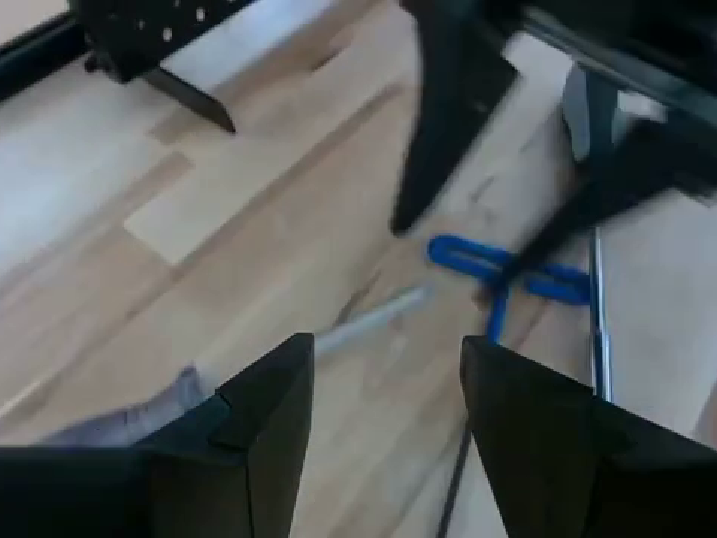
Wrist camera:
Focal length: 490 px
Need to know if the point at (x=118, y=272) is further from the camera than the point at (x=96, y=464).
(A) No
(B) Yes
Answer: (B) Yes
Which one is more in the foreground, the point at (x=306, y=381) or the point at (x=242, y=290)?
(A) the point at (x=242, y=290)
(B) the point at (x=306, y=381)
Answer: (B) the point at (x=306, y=381)
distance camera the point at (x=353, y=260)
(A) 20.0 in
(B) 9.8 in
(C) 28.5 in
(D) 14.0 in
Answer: (B) 9.8 in
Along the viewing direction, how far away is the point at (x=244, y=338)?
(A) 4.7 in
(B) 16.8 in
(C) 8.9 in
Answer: (C) 8.9 in
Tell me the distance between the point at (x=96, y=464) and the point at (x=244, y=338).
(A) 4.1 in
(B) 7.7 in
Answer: (B) 7.7 in
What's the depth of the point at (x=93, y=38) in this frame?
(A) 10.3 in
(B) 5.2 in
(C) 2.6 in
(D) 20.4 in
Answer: (A) 10.3 in
